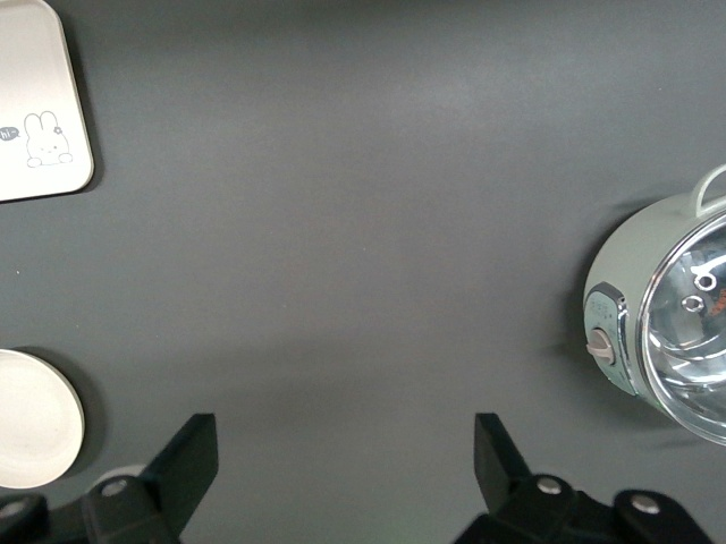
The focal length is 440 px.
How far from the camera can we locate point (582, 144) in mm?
506

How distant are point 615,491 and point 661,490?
0.196ft

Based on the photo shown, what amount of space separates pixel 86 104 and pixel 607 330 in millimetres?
646

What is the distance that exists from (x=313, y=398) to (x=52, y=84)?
50.1 centimetres

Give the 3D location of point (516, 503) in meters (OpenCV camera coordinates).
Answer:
(0.034, 0.051, 0.097)

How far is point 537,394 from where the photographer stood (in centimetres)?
56.3

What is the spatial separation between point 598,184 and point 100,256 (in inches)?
24.47

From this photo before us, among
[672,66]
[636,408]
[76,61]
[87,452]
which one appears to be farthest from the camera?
[87,452]

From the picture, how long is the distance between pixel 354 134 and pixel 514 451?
0.452 metres

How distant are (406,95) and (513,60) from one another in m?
0.126

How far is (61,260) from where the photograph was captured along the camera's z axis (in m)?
0.563

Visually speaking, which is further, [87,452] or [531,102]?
[87,452]

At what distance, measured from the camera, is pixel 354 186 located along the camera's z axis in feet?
1.731

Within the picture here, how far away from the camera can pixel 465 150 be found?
51.4 cm

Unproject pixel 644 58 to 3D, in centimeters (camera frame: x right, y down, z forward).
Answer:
(31.2, -24.1, 48.6)

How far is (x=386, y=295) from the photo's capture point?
549mm

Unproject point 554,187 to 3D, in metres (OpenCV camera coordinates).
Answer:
(0.222, -0.102, 0.516)

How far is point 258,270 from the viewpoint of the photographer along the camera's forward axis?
552mm

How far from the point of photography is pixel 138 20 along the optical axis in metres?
0.507

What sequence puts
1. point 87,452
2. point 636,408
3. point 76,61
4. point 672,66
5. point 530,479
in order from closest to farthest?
point 530,479 < point 672,66 < point 76,61 < point 636,408 < point 87,452

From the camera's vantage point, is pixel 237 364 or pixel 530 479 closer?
pixel 530 479

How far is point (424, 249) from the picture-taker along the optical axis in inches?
21.13

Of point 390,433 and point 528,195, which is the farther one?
point 390,433
